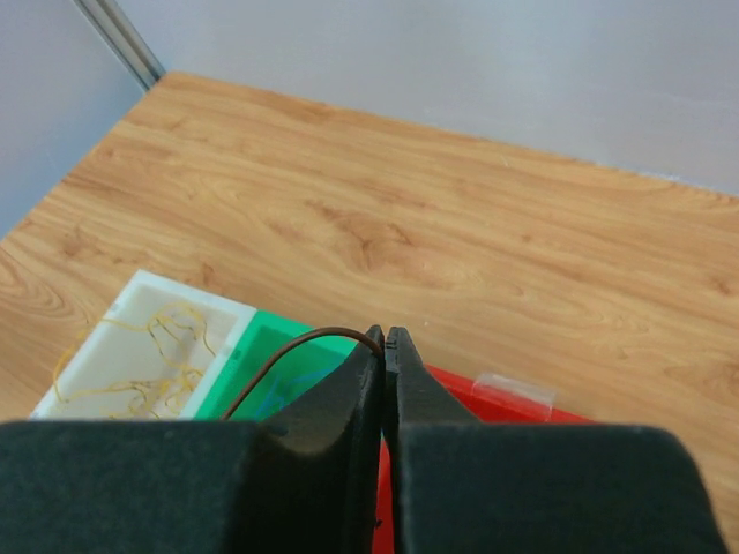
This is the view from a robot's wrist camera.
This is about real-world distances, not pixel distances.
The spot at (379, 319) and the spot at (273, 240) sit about 0.15 m from each other.
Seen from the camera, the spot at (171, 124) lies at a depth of 0.64 m.
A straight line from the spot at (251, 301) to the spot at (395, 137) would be 0.22 m long.
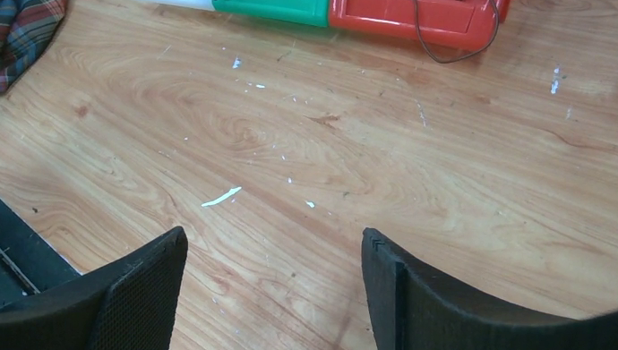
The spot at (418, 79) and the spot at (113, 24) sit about 0.36 m from each other.
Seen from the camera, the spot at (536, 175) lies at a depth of 0.24 m.
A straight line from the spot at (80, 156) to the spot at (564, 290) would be 0.39 m long.
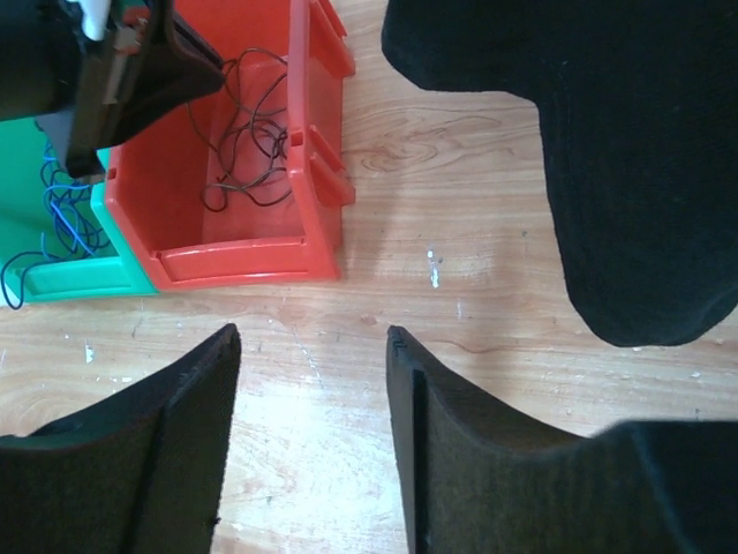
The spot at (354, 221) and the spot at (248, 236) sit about 0.07 m from each other.
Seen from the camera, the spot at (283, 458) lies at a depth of 0.28 m.
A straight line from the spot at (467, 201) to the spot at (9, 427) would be 0.37 m long.
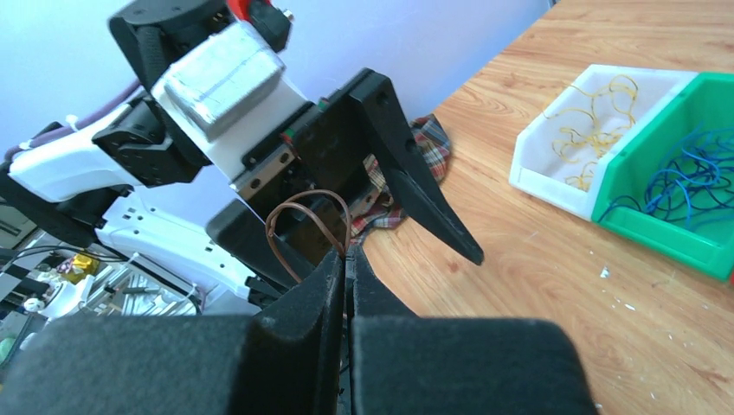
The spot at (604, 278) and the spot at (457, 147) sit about 0.34 m from each other.
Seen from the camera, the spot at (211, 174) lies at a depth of 0.72 m.
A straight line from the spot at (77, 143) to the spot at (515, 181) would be 0.48 m long.
